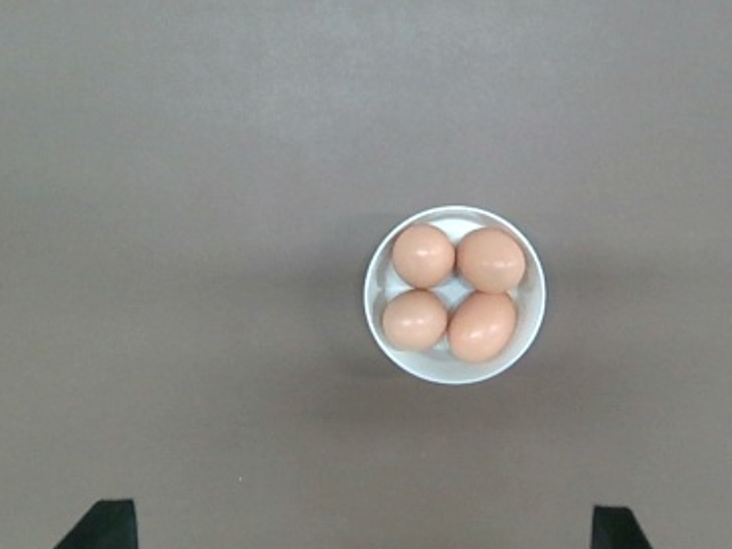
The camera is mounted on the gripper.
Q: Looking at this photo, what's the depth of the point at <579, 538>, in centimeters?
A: The estimated depth of the point at <579, 538> from the camera is 58.9cm.
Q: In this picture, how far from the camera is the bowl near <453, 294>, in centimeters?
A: The estimated depth of the bowl near <453, 294> from the camera is 53.5cm.
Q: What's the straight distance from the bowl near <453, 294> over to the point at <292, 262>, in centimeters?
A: The straight-line distance between the bowl near <453, 294> and the point at <292, 262> is 11.8cm.
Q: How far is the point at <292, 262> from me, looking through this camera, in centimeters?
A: The point at <292, 262> lies at roughly 56.0cm from the camera.
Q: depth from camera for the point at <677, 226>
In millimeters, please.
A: The camera sees the point at <677, 226> at a depth of 543mm.
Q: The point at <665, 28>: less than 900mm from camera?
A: yes
